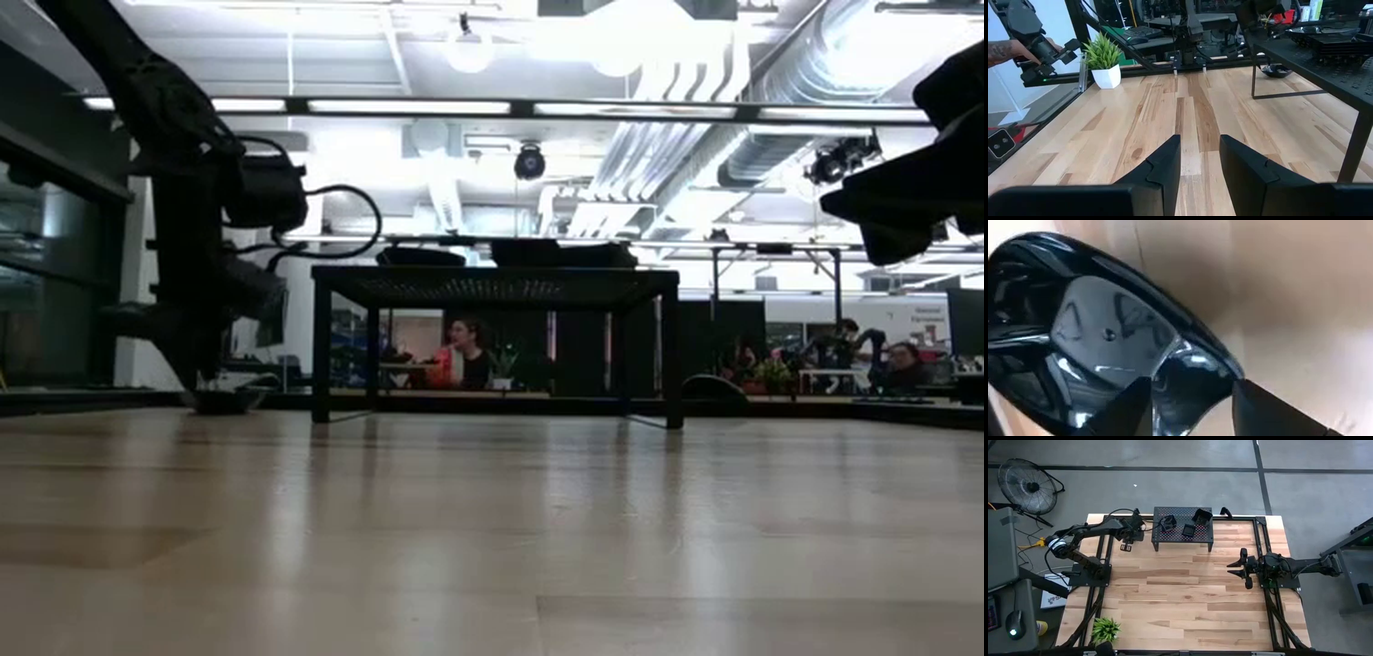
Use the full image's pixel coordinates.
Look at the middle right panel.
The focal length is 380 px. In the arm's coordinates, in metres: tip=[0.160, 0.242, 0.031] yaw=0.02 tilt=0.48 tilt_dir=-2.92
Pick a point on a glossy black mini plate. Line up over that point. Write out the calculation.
Glossy black mini plate: pixel (1080, 364)
Going straight down, the gripper lands at: (1206, 389)
Offset right in the picture: about -0.043 m
Offset up in the picture: about 0.000 m
Picture right, in the arm's axes = (cos(yaw), sin(yaw)) = (cos(0.02), sin(0.02)) = (1.000, 0.020)
Picture up, in the arm's axes = (-sin(yaw), cos(yaw)) = (-0.020, 1.000)
Move = offset right * picture right + offset up * picture up = -0.043 * (1.000, 0.020) + 0.000 * (-0.020, 1.000) = (-0.043, -0.001) m
Target = tip + move = (0.160, 0.242) + (-0.043, -0.001) = (0.117, 0.241) m
Distance to move = sqrt((-0.043)^2 + (-0.001)^2) = 0.043 m
Lined up before the move (within 0.02 m)? 0.043 >= 0.02, so no
